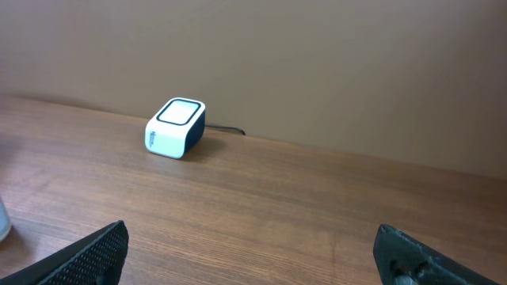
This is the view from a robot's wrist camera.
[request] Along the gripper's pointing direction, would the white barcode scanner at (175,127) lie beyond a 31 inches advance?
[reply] no
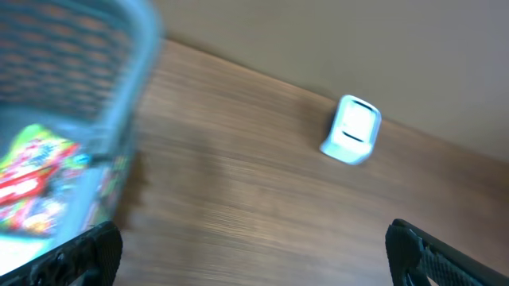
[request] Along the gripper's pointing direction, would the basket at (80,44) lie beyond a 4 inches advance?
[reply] yes
